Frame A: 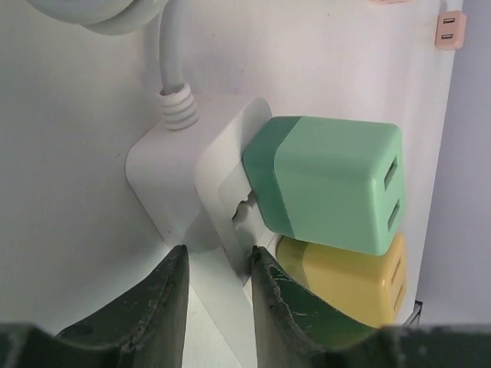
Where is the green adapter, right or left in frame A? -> right
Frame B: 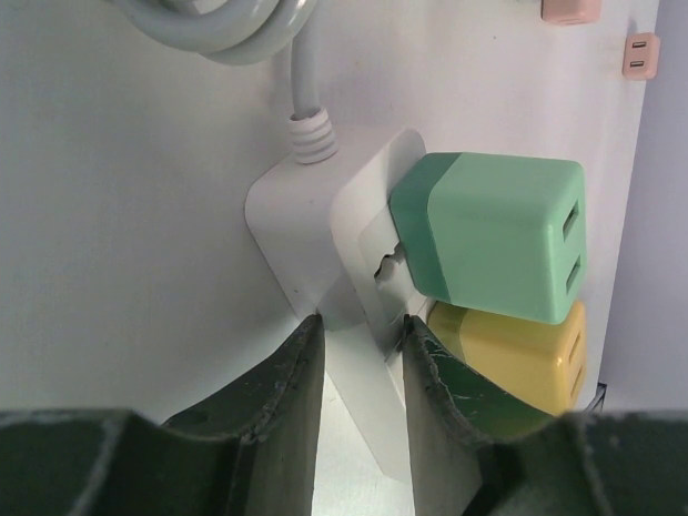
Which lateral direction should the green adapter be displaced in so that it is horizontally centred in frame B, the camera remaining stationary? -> left
